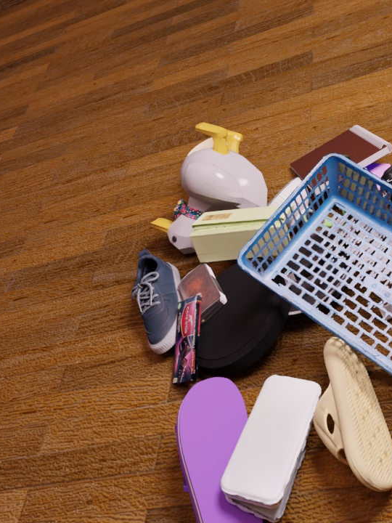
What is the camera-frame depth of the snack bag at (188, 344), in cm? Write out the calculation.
Opposite edges: (190, 297), (183, 383)
True size across the line of sight ≈ 15.2 cm
Size in the image = √((190 - 183)² + (383 - 297)²) = 86 px
Focal length ≈ 670 px
Distance from the camera = focal length × true size / size in the image = 670 × 15.2 / 86 = 118.4 cm
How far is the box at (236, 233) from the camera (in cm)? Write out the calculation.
Opposite edges: (193, 223), (271, 216)
True size across the line of sight ≈ 14.6 cm
Size in the image = √((271 - 193)² + (223 - 216)²) = 78 px
Distance from the camera = focal length × true size / size in the image = 670 × 14.6 / 78 = 125.4 cm
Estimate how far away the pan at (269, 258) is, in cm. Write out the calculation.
Opposite edges: (247, 242), (314, 305)
True size across the line of sight ≈ 17.0 cm
Size in the image = √((314 - 247)² + (305 - 242)²) = 92 px
Distance from the camera = focal length × true size / size in the image = 670 × 17.0 / 92 = 123.8 cm
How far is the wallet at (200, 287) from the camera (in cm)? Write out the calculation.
Opposite edges: (186, 274), (219, 309)
True size across the line of sight ≈ 8.8 cm
Size in the image = √((219 - 186)² + (309 - 274)²) = 48 px
Distance from the camera = focal length × true size / size in the image = 670 × 8.8 / 48 = 122.8 cm
